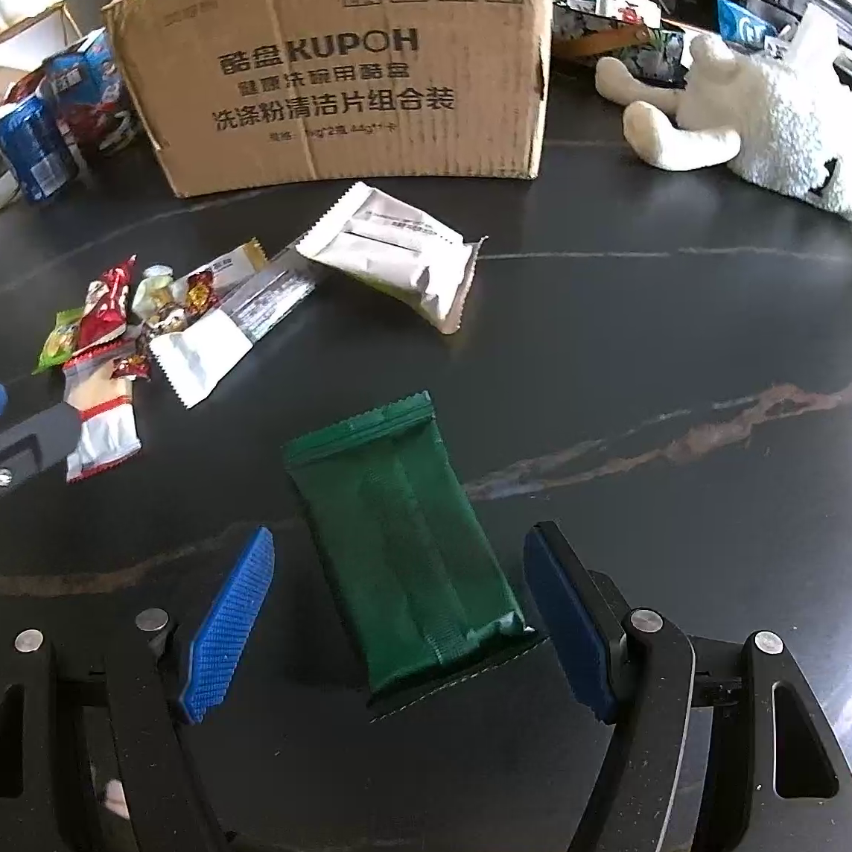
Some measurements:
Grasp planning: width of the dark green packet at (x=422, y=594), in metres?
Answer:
0.047 metres
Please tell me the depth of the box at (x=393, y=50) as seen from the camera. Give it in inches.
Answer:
6.8 inches
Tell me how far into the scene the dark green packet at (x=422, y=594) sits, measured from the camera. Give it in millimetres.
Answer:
119 millimetres
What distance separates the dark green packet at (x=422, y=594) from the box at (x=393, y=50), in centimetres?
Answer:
22.8 centimetres
